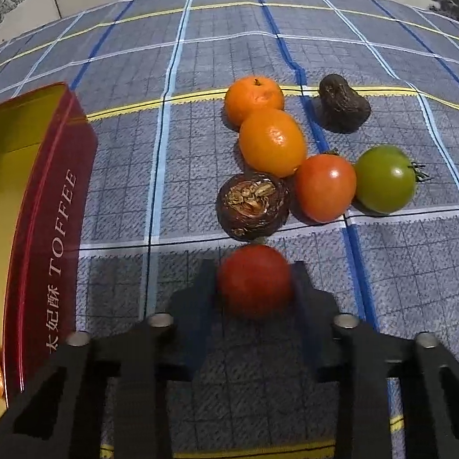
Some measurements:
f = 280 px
(1) ok so the toffee tin and the dark wrinkled fruit located at <343, 103>, which one is further away from the camera in this shot
Solution: the dark wrinkled fruit
(2) ok so the orange-red tomato located at <324, 187> and the red tomato located at <254, 280>, which one is further away from the camera in this shot
Solution: the orange-red tomato
(3) Wider than 70 millimetres? I mean the orange-red tomato located at <324, 187>.
Solution: nope
(4) Would you mind estimating how wide the red tomato located at <254, 280> is?
Solution: 29 millimetres
(5) how far apart the toffee tin located at <39, 214> and the brown husked fruit located at <252, 206>
Solution: 99 millimetres
(6) Estimate the distance from the camera to the tablecloth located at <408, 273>.
Solution: 124 millimetres
(7) Kindly provide the distance between the green tomato located at <384, 179> and the red tomato located at <254, 280>.
Solution: 77 millimetres
